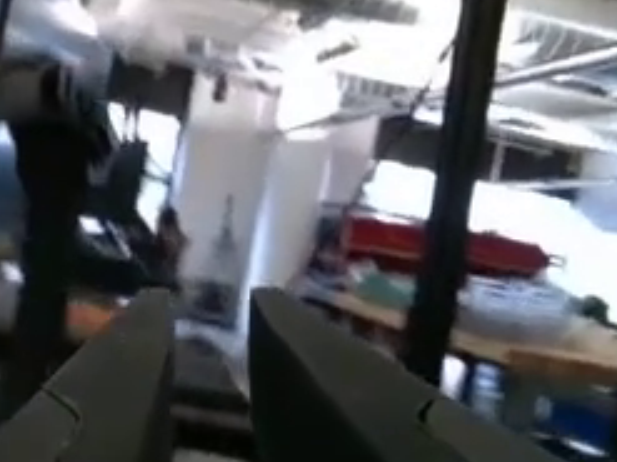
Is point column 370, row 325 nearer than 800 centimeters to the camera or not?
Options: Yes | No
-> Yes
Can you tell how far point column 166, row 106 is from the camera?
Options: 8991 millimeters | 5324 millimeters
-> 5324 millimeters
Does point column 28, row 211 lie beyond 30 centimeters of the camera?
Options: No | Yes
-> Yes
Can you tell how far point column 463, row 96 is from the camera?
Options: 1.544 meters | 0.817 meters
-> 0.817 meters
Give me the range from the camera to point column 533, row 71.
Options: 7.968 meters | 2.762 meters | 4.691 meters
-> 4.691 meters
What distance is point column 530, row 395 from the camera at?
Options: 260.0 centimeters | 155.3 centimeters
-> 260.0 centimeters
